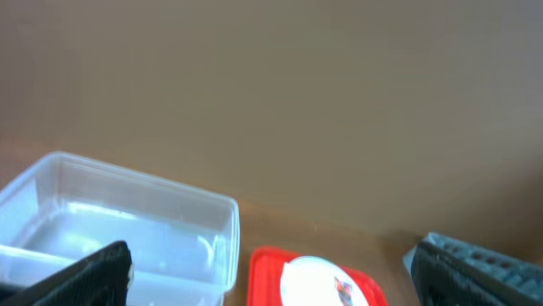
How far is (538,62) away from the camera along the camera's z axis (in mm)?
558

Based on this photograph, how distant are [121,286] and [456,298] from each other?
9.5 centimetres

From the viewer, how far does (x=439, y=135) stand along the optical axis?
0.634 m

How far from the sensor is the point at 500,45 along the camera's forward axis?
1.770ft

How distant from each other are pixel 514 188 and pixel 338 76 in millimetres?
562

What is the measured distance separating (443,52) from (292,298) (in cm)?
53.1

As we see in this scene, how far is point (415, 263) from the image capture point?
0.093 m

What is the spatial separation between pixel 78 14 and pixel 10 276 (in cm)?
41.1

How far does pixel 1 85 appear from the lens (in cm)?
54.8

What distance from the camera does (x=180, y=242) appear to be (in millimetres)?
532

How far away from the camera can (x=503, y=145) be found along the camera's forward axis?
2.141ft

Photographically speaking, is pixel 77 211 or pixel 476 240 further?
pixel 476 240

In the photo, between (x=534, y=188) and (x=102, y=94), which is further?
(x=534, y=188)

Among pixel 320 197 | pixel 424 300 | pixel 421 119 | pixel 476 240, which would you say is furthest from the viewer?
pixel 476 240

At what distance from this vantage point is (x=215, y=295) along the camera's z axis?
0.383m

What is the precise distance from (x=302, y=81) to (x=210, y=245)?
361 mm

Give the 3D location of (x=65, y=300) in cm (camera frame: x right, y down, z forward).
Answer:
(-4.7, 3.4, 6.6)

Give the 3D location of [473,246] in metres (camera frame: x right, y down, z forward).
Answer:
(0.523, 0.242, 0.734)

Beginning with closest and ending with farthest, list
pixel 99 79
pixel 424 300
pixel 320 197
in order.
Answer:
pixel 424 300 < pixel 99 79 < pixel 320 197

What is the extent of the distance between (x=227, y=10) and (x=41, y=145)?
482 mm

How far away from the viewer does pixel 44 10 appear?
48.7 centimetres

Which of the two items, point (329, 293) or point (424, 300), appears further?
point (329, 293)

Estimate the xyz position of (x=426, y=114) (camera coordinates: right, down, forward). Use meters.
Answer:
(0.329, -0.081, 0.608)
